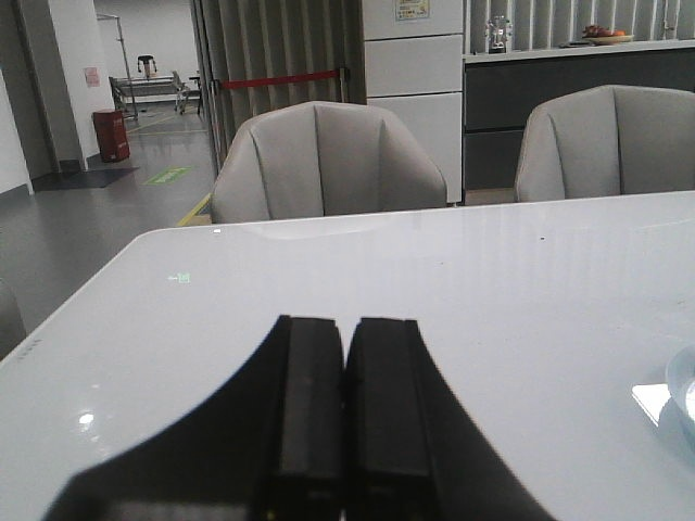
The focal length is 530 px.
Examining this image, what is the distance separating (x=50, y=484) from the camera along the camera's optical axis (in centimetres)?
36.9

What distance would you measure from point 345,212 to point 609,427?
842 mm

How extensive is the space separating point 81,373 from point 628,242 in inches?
25.85

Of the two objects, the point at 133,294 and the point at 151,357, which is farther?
the point at 133,294

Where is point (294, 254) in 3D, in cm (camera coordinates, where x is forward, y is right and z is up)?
(75.7, -7.6, -2.6)

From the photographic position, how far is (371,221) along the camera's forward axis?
2.842ft

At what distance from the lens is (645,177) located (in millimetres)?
1066

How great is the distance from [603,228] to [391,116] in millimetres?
557

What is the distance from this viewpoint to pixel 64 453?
40.0cm

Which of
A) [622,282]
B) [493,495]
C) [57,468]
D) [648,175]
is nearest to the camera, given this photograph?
[493,495]

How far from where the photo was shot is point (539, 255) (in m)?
0.683

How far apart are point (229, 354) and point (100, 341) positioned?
0.152 m

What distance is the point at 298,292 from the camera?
635mm

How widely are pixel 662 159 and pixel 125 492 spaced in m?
1.191

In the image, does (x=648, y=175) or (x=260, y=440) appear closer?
(x=260, y=440)

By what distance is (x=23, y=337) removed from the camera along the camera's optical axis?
2.315 feet

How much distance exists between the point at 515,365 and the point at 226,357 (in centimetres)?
26.4

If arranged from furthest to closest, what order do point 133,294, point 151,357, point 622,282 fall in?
point 133,294, point 622,282, point 151,357

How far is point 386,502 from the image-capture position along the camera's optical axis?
0.074 meters

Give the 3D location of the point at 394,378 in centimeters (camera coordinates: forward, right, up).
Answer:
(9.8, 0.8, -2.6)

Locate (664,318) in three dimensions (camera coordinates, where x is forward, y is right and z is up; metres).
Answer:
(0.514, 0.302, -0.079)

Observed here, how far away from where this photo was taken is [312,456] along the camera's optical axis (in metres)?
0.081

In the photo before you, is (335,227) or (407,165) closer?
(335,227)
